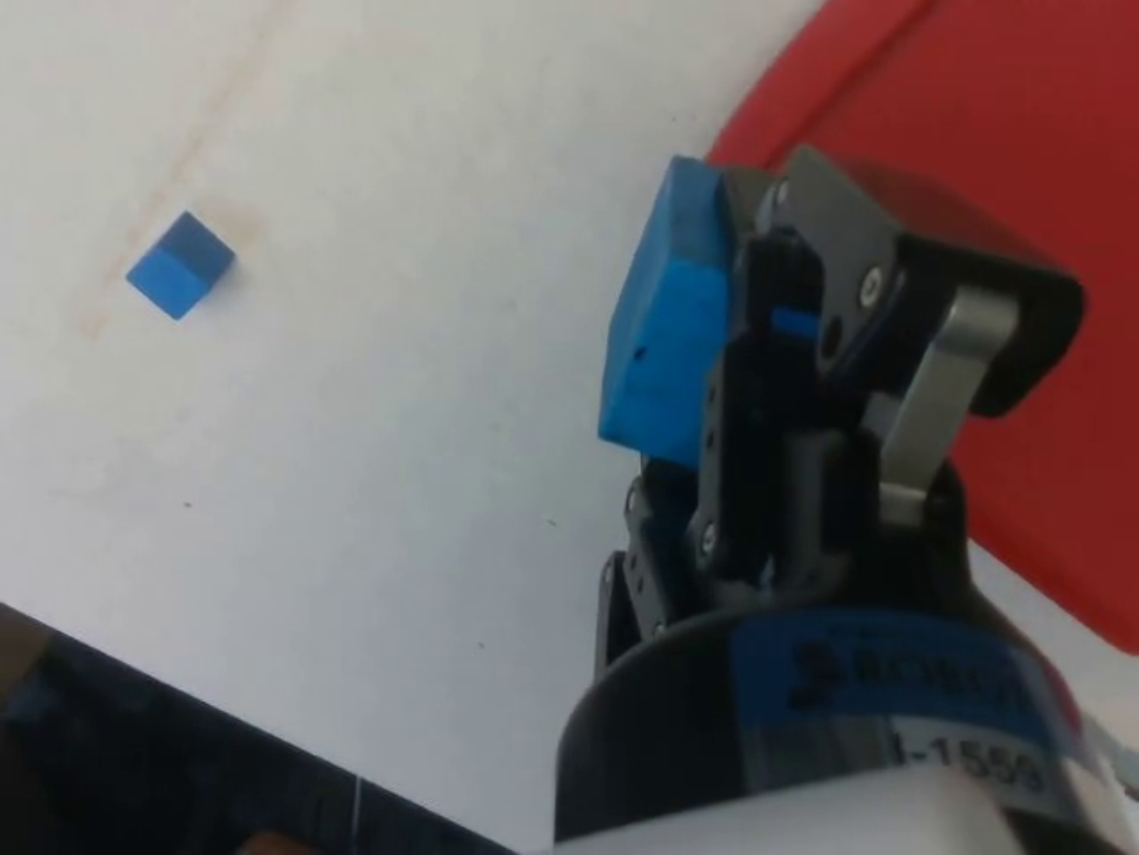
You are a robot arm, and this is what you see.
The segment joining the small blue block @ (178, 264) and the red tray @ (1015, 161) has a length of thirty-four centimetres.
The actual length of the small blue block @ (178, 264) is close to four centimetres.
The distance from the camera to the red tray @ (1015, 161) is forty-two centimetres.
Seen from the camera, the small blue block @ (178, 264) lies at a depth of forty-six centimetres.
